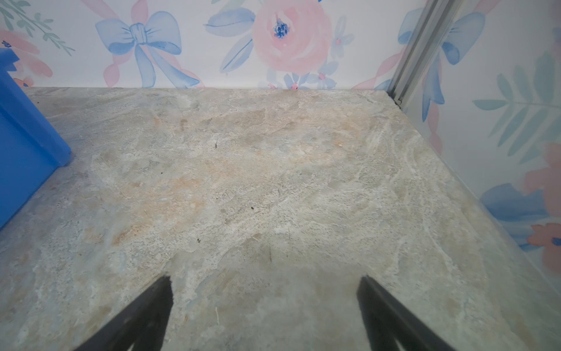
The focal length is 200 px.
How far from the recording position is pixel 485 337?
145 millimetres

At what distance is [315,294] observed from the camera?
16.1 cm

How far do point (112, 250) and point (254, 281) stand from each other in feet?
0.438

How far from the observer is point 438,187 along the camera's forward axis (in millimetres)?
232

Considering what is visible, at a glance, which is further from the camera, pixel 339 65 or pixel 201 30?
pixel 339 65

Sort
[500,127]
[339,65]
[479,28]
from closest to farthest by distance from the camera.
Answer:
[500,127], [479,28], [339,65]

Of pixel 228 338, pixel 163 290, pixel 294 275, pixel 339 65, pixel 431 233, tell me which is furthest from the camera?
pixel 339 65

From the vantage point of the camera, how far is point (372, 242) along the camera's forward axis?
7.41 inches

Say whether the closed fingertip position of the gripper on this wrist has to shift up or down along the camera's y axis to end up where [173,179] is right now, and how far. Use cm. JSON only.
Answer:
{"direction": "up", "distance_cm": 4.5}

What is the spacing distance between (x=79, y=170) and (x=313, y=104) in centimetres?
34.8

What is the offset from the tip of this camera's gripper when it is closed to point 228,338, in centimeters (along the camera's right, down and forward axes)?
(-2.8, 6.2, 4.9)

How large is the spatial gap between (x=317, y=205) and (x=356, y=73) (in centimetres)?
30.5

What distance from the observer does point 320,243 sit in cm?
18.8

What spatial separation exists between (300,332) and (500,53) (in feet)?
1.261

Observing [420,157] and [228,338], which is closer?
[228,338]

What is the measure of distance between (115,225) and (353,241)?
0.770ft

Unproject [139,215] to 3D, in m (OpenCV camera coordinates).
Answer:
(-0.133, 0.040, 0.204)

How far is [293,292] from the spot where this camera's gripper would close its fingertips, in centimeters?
8.2

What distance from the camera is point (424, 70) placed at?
0.357 metres

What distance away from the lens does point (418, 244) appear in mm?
188

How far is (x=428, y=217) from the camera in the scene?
20.6cm

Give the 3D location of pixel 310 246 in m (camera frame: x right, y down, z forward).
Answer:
(0.040, 0.064, 0.186)

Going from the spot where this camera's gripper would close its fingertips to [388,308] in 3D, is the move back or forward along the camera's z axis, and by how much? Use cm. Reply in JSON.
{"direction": "back", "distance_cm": 2.3}

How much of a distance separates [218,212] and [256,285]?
7.8cm

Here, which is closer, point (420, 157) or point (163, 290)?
point (163, 290)

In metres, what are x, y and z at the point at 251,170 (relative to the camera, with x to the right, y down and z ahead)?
(-0.021, -0.004, 0.245)

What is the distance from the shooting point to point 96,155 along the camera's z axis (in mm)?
259
